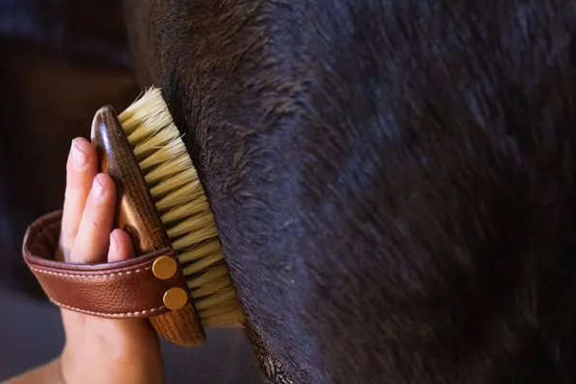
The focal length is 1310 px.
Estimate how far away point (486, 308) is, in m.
0.683
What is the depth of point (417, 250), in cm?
67.8
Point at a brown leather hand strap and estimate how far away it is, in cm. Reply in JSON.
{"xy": [103, 278], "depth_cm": 82.5}
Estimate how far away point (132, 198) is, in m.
0.822
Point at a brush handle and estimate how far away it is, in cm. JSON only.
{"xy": [140, 219], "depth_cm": 81.9}
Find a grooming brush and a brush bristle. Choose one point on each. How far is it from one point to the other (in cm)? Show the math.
Grooming brush: at (154, 229), depth ≈ 81.5 cm
Brush bristle: at (181, 208), depth ≈ 81.3 cm
Difference across the image ≈ 2.2 cm
Depth difference = 81.5 - 81.3 = 0.2 cm
Total distance = √(difference across the image² + depth difference²) = √(2.2² + 0.2²) = 2.2 cm
